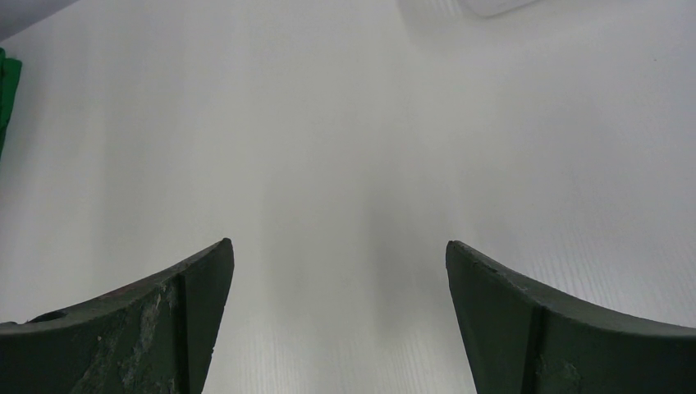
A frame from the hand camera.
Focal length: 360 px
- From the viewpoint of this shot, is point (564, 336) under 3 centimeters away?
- Nope.
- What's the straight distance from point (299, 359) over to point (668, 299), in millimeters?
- I'd say 252 millimeters.
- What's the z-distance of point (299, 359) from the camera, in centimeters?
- Point (299, 359) sits about 28.0 centimeters away.
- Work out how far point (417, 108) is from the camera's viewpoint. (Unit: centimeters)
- I'd say 30.2 centimeters.
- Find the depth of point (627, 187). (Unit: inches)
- Around 9.3 inches.
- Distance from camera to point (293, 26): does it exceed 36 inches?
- Nope.
